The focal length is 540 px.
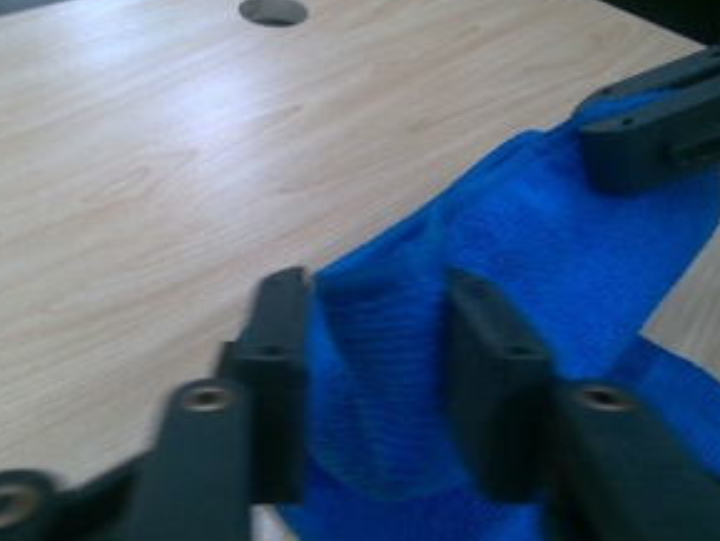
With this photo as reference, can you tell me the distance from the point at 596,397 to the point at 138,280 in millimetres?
188

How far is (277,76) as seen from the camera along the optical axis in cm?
32.8

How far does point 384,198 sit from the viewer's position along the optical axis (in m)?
0.270

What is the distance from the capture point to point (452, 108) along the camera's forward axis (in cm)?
33.1

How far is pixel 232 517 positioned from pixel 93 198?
0.746 ft

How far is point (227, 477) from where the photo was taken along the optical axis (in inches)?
2.15

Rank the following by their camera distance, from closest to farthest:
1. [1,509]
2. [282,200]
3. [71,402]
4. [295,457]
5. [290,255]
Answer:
[1,509], [295,457], [71,402], [290,255], [282,200]

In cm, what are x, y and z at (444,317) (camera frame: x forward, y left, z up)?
(9.3, -1.4, -0.8)

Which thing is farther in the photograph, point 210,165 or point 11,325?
point 210,165

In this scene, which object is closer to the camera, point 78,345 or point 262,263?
point 78,345

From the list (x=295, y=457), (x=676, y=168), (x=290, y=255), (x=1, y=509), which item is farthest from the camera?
(x=290, y=255)

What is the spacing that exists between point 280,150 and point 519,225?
0.182 metres

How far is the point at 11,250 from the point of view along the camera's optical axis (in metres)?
0.213

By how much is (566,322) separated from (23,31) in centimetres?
36.2

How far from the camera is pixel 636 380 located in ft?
0.667

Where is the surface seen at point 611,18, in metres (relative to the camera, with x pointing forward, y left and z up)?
(0.454, -0.200, 0.202)

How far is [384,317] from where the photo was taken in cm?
9.2

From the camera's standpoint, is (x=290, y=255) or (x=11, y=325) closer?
(x=11, y=325)

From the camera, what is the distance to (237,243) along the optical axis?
0.773 ft

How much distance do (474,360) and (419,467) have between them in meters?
0.028

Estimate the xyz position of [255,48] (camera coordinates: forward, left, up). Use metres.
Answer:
(0.347, 0.068, 0.143)

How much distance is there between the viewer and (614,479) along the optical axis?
5.6 cm

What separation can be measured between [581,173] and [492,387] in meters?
0.102
